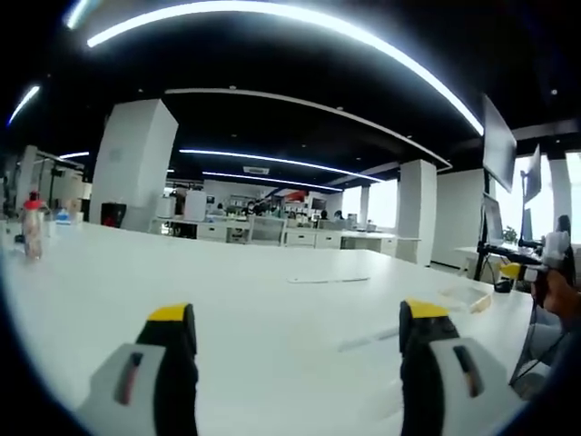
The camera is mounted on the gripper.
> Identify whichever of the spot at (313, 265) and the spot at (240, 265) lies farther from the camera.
the spot at (313, 265)
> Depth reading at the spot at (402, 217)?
about 432.3 cm
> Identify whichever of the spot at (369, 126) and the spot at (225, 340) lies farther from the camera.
the spot at (369, 126)
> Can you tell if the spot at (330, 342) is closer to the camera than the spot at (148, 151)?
yep
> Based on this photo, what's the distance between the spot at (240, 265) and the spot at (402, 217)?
about 470.7 cm
